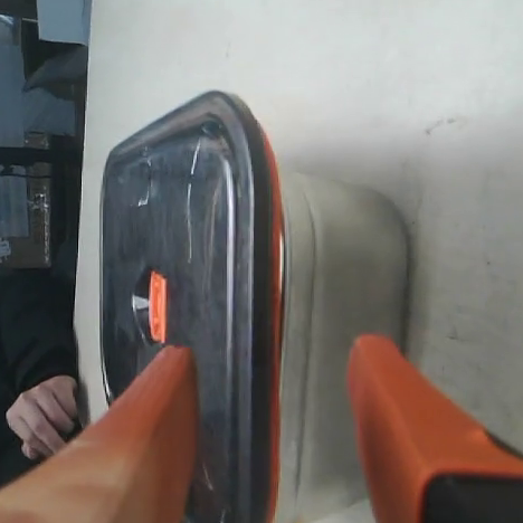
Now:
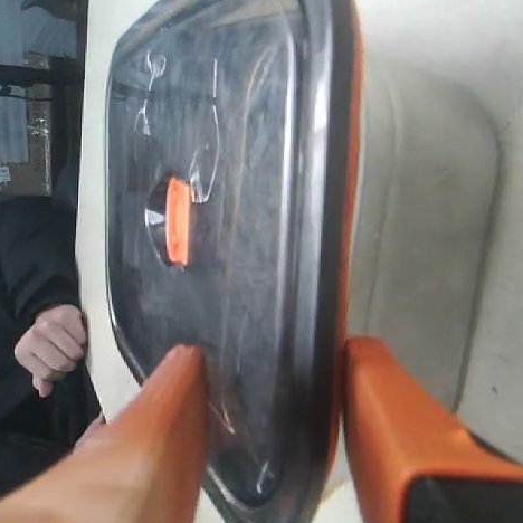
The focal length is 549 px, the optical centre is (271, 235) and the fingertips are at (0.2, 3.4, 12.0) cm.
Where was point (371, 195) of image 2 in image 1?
[299, 288]
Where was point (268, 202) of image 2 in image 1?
[218, 299]
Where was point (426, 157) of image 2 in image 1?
[344, 250]
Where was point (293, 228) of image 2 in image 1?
[235, 319]
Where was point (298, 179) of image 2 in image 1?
[237, 283]
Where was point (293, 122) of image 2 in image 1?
[233, 239]
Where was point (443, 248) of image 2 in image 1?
[367, 324]
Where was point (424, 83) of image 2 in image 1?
[340, 191]
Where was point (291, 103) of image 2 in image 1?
[231, 225]
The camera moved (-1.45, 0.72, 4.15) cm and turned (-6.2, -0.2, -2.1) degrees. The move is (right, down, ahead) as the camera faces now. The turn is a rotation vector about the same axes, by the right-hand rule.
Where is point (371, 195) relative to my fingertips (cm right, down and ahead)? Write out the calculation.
Same point in image 1: (299, 288)
Lens distortion: small
Without the rotation = (299, 288) rotated by (6.2, 0.2, 2.1) degrees = (300, 229)
Parallax in x = 300 − 371 = -71 px
Pixels from centre = 300 − 271 = 29 px
Depth = (focal length × move right − pixels from centre × move ahead) ÷ parallax = (549 × (-1.45) − 29 × 4.15) ÷ (-71) = (-796.05 − 120.35) ÷ (-71) = -916.4 ÷ (-71) = 12.9 cm
Right of the camera = (x − centre x) × depth ÷ focal length = (371 − 271) × 12.9 ÷ 549 = 2.3 cm
Down from the camera = (y − centre y) × depth ÷ focal length = (195 − 235) × 12.9 ÷ 549 = -0.9 cm
From the fingertips = (right, down, depth) − fingertips = (2.3, -0.9, 12.9) − (0.2, 3.4, 12.0) = (2.1, -4.3, 0.9) cm
If I closed now, would that point be between the fingertips? no
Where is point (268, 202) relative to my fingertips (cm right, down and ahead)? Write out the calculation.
Same point in image 1: (218, 299)
Lens distortion: small
Without the rotation = (218, 299) rotated by (6.2, 0.2, 2.1) degrees = (219, 237)
Parallax in x = 219 − 268 = -49 px
Pixels from centre = 219 − 271 = -52 px
Depth = (focal length × move right − pixels from centre × move ahead) ÷ parallax = (549 × (-1.45) − (-52) × 4.15) ÷ (-49) = (-796.05 − (-215.8)) ÷ (-49) = -580.25 ÷ (-49) = 11.8 cm
Right of the camera = (x − centre x) × depth ÷ focal length = (268 − 271) × 11.8 ÷ 549 = -0.1 cm
Down from the camera = (y − centre y) × depth ÷ focal length = (202 − 235) × 11.8 ÷ 549 = -0.7 cm
From the fingertips = (right, down, depth) − fingertips = (-0.1, -0.7, 11.8) − (0.2, 3.4, 12.0) = (-0.3, -4.1, -0.2) cm
If I closed now, would that point be between the fingertips? no
